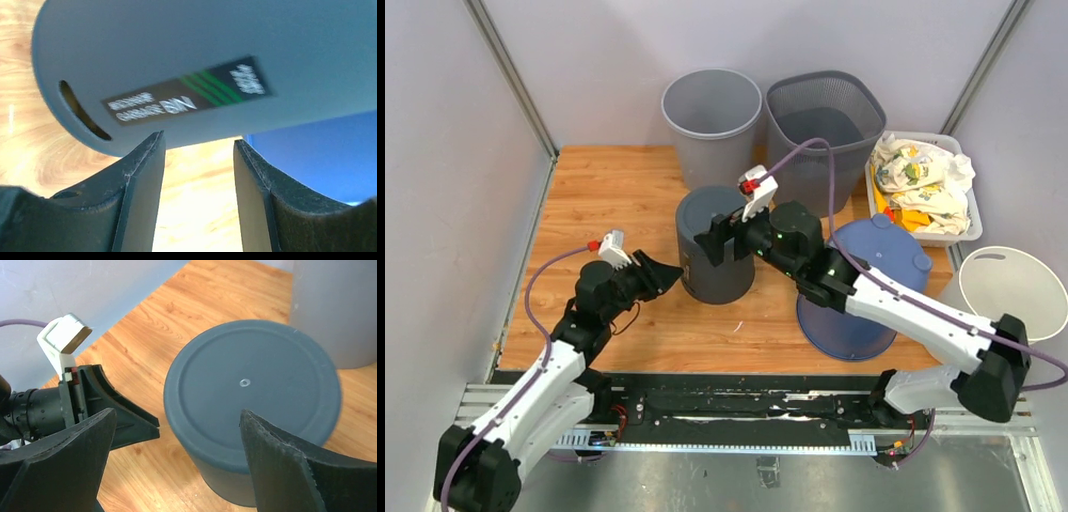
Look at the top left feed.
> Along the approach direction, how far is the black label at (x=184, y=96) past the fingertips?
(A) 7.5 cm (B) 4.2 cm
B
